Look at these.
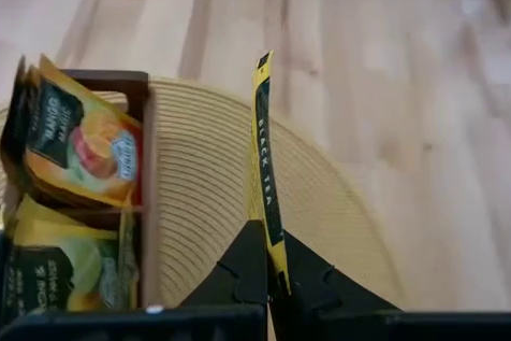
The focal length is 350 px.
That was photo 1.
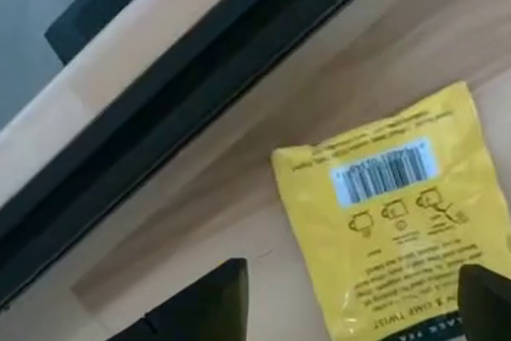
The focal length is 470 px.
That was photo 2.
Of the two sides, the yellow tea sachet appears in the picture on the right.
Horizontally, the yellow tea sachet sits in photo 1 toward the left.
